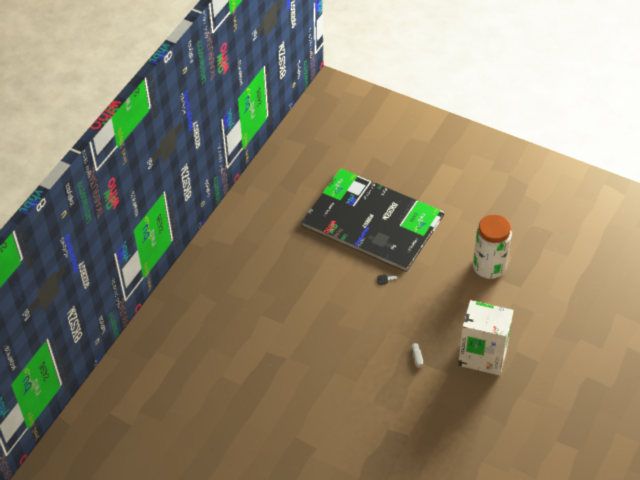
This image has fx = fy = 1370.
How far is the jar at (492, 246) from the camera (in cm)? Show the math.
True span ≈ 6.2 cm
Edges: (475, 244), (508, 249)
Apparent span = √((508 − 475)² + (249 − 244)²) = 33 px
Distance = focal length × true span / apparent span = 1370 × 6.2 / 33 = 257.4 cm
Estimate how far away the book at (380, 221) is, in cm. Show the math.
True span ≈ 23.9 cm
Edges: (321, 196), (425, 241)
Apparent span = √((425 − 321)² + (241 − 196)²) = 113 px
Distance = focal length × true span / apparent span = 1370 × 23.9 / 113 = 289.8 cm
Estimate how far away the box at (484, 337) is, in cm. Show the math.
True span ≈ 8.2 cm
Edges: (462, 332), (507, 343)
Apparent span = √((507 − 462)² + (343 − 332)²) = 46 px
Distance = focal length × true span / apparent span = 1370 × 8.2 / 46 = 244.2 cm
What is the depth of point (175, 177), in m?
2.580
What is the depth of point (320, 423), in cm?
247.5
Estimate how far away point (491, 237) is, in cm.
257.0
